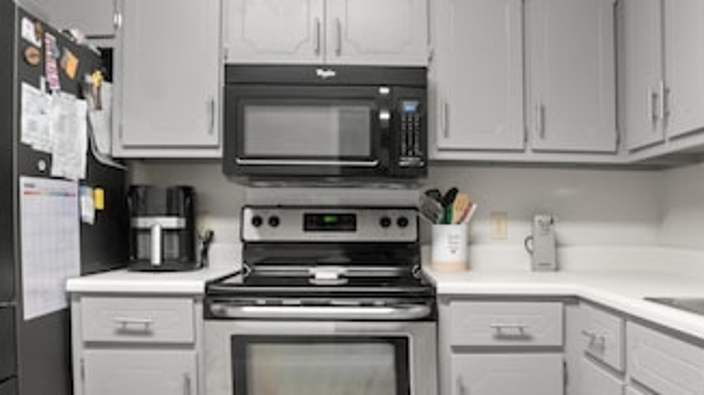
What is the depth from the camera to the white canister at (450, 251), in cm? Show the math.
Opposite edges: (450, 224), (450, 272)
Actual size parallel to the image plane ≈ 21.1 cm
Size in pixels = 272 − 224 = 48 px
Focal length ≈ 550 px
Depth = focal length × actual size ÷ size in pixels = 550 × 21.1 ÷ 48 = 241.8 cm
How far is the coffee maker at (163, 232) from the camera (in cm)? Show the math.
Opposite edges: (163, 185), (163, 270)
Actual size parallel to the image plane ≈ 35.2 cm
Size in pixels = 270 − 185 = 85 px
Depth = focal length × actual size ÷ size in pixels = 550 × 35.2 ÷ 85 = 227.8 cm
